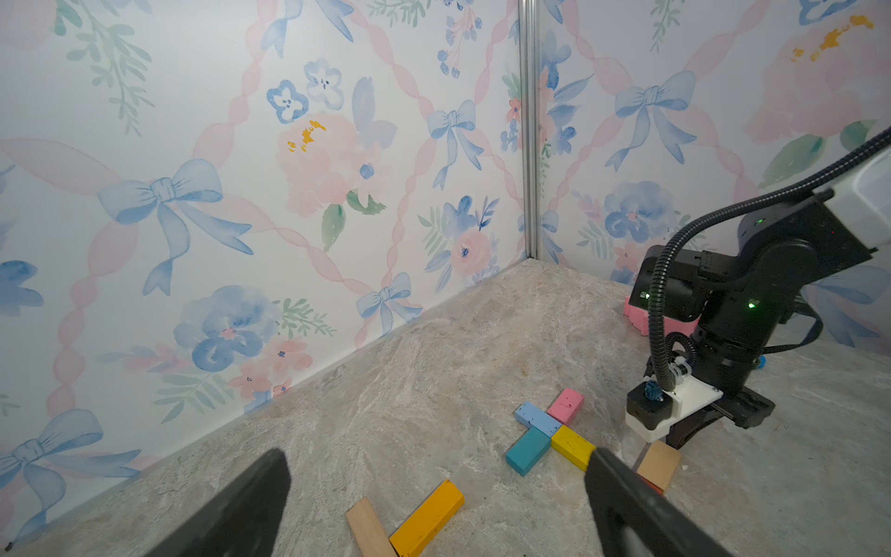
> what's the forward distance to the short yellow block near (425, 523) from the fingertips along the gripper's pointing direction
5.4in
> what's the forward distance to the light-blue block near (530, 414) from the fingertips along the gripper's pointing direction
10.3in
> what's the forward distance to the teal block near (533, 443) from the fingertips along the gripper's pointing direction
8.5in
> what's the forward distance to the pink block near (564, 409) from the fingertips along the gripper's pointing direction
10.4in
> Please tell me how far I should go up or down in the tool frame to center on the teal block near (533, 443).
10.9in down
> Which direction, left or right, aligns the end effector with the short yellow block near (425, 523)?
Left
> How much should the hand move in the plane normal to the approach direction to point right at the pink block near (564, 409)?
7.1in to the right / 10.5in down
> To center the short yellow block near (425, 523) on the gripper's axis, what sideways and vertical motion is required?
0.6in to the left / 11.7in down
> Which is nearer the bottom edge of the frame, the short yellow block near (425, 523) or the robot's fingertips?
The short yellow block near (425, 523)
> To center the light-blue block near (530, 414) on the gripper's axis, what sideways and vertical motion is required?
5.2in to the right / 10.9in down
